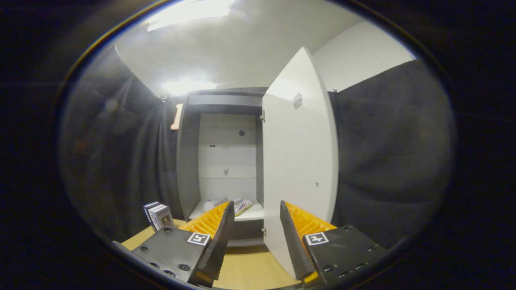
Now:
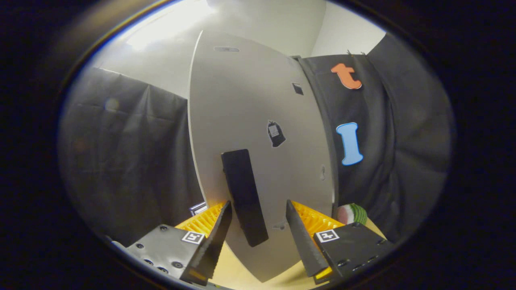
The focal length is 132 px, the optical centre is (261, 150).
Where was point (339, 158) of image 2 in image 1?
hidden
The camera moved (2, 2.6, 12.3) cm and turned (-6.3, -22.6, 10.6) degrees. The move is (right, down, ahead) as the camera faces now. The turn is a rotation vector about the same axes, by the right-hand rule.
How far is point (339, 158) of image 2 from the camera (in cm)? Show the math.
Match in image 1: hidden, so can't triangulate
Depth ≈ 82.1 cm
